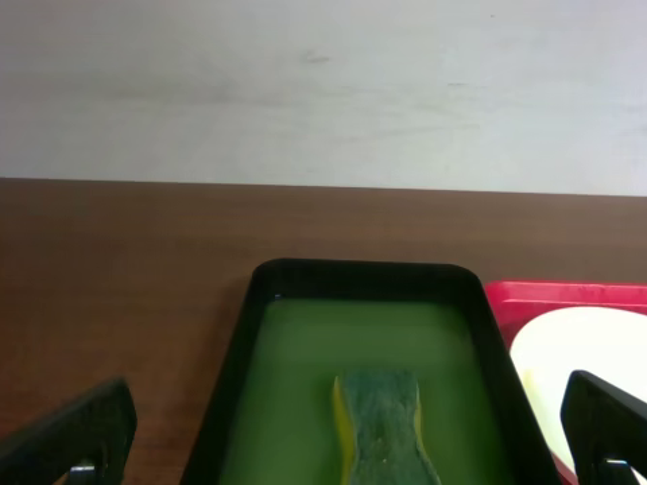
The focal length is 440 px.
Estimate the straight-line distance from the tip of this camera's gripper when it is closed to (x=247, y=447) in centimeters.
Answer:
20.1

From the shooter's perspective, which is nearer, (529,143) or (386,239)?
(386,239)

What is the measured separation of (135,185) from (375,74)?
1.173 feet

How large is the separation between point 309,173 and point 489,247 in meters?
0.267

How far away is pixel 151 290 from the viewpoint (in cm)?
41.0

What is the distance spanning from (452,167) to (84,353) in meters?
0.482

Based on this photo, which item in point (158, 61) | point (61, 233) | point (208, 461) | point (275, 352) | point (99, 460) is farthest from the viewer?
point (158, 61)

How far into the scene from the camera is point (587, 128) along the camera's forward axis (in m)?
0.561

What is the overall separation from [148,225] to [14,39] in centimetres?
28.6

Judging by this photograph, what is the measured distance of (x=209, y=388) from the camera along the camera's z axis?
0.312m

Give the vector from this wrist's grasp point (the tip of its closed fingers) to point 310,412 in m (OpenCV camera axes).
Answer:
(-0.014, 0.079, 0.194)

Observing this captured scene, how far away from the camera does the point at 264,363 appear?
1.073 feet

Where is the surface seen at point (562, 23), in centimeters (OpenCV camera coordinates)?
(28.4, -26.1, 49.9)

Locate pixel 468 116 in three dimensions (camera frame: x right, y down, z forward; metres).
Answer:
(0.190, -0.165, 0.563)

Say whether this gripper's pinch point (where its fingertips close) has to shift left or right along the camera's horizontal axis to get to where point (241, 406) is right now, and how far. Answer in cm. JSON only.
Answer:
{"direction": "left", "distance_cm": 5.9}

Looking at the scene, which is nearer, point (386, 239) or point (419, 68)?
point (386, 239)

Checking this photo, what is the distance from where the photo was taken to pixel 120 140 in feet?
1.991

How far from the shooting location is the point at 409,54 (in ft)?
1.735

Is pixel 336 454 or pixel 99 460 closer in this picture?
pixel 99 460

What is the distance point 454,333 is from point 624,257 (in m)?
0.257

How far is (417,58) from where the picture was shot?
1.742 ft

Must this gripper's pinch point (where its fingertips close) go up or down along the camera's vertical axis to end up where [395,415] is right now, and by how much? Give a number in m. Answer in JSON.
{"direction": "down", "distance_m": 0.069}

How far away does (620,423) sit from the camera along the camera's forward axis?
72 millimetres

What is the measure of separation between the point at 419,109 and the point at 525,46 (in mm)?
145

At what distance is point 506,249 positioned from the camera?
1.557 feet

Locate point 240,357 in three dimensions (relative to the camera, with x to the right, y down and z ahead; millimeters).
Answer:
(-57, 80, 306)

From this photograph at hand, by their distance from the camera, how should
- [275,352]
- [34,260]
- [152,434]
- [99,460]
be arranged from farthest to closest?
[34,260], [275,352], [152,434], [99,460]
